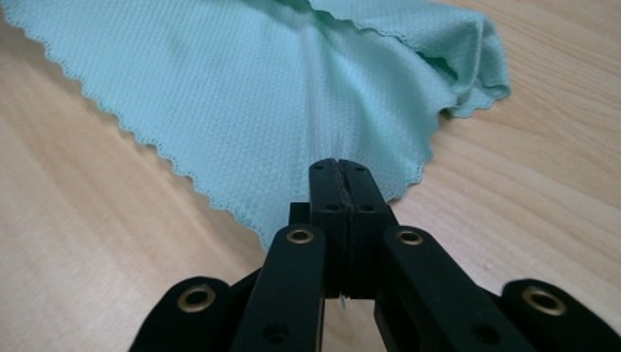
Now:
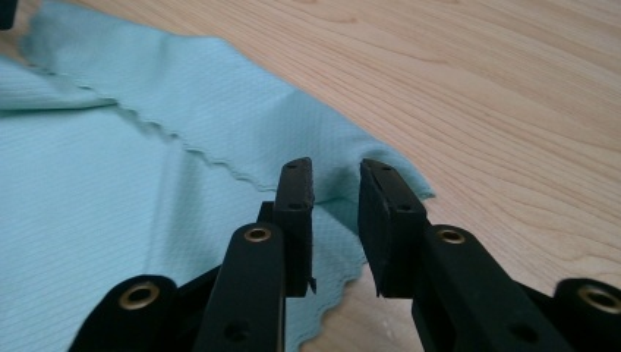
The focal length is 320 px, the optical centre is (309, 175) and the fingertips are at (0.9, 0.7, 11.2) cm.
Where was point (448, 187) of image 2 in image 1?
[515, 91]
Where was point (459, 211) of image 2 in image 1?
[523, 110]
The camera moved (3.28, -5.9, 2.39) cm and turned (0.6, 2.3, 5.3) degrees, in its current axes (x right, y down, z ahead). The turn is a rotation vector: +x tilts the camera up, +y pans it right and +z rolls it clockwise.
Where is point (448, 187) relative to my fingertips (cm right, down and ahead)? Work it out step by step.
Match in image 1: (515, 91)
Lens distortion: small
Without the rotation = (515, 91) rotated by (-0.6, -2.3, -5.3) degrees = (489, 79)
Shift in y = 79 - 187 = -108 px
Pixels from centre = 79 - 175 = -96 px
Depth = (focal length * move down - pixels from centre * move ahead) / shift = (320 * (-5.9) - (-96) * 2.39) / (-108) = (-1888 - (-229.44)) / (-108) = -1658.56 / (-108) = 15.4 cm
Right of the camera = (x - centre x) * depth / focal length = (448 - 309) * 15.4 / 320 = 6.7 cm
Down from the camera = (y - centre y) * depth / focal length = (187 - 175) * 15.4 / 320 = 0.6 cm
Offset = (right, down, depth) - fingertips = (6.7, 0.6, 15.4) - (0.9, 0.7, 11.2) = (5.8, -0.1, 4.2) cm
Between the fingers? no
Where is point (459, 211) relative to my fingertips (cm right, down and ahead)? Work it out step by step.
Match in image 1: (523, 110)
Lens distortion: small
Without the rotation = (523, 110) rotated by (-0.6, -2.3, -5.3) degrees = (498, 97)
Shift in y = 97 - 211 = -114 px
Pixels from centre = 97 - 175 = -78 px
Depth = (focal length * move down - pixels from centre * move ahead) / shift = (320 * (-5.9) - (-78) * 2.39) / (-114) = (-1888 - (-186.42)) / (-114) = -1701.58 / (-114) = 14.9 cm
Right of the camera = (x - centre x) * depth / focal length = (459 - 309) * 14.9 / 320 = 7.0 cm
Down from the camera = (y - centre y) * depth / focal length = (211 - 175) * 14.9 / 320 = 1.7 cm
Offset = (right, down, depth) - fingertips = (7.0, 1.7, 14.9) - (0.9, 0.7, 11.2) = (6.1, 1.0, 3.7) cm
Between the fingers? no
